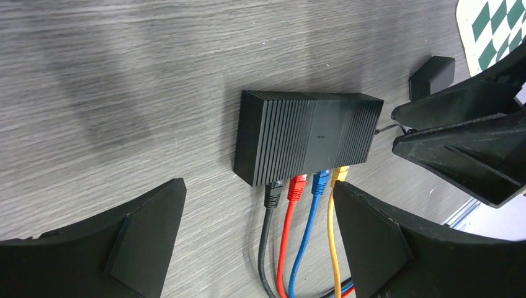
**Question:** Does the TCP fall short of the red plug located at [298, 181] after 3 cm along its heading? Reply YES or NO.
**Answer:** YES

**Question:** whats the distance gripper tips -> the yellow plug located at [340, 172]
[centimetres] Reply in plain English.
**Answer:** The yellow plug located at [340, 172] sits 15.0 cm from the gripper's fingertips.

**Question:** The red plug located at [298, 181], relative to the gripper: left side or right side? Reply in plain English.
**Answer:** Horizontally, the red plug located at [298, 181] is offset from the gripper to the right.

